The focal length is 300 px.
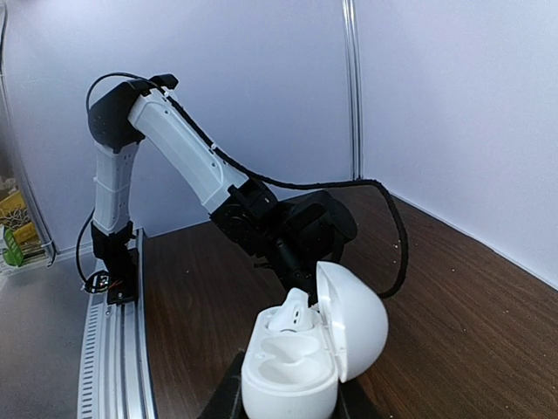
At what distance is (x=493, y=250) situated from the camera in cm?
53.8

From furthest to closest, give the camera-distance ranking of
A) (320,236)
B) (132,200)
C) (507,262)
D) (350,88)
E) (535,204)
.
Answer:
(350,88), (132,200), (507,262), (535,204), (320,236)

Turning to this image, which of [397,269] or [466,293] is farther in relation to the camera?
[397,269]

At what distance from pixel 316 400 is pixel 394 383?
1.166 feet

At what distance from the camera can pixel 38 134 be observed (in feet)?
1.853

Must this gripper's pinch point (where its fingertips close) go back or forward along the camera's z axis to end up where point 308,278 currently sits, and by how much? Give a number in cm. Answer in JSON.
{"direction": "forward", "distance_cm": 27.5}

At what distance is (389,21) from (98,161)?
2.571 feet

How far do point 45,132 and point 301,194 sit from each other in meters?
0.767

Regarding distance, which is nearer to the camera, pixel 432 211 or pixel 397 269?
pixel 397 269

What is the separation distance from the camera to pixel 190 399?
0.335 m

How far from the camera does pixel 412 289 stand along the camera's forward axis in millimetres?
482

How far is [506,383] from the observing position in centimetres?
27.5

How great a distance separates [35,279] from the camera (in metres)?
0.582

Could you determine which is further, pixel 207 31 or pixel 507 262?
pixel 207 31

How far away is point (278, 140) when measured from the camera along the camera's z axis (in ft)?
2.842

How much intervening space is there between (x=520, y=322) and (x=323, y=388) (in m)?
0.508

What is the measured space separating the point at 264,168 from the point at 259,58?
1.062 ft

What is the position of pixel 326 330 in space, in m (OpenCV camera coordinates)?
(0.013, 0.036, 0.082)

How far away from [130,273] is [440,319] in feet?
2.008

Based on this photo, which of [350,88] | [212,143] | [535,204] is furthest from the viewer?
[350,88]

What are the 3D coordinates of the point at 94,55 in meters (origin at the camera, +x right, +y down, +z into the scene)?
(-0.466, -0.375, 0.561)

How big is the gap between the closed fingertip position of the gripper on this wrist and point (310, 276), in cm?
28.1

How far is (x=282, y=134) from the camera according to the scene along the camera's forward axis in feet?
2.836

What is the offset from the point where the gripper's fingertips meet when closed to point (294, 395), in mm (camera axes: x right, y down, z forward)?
(1, -11, -33)

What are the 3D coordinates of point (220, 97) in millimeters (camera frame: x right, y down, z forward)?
(-169, -295, 745)

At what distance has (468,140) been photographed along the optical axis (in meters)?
0.570

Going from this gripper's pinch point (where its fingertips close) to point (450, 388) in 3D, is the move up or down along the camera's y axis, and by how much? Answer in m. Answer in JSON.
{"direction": "down", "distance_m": 0.185}
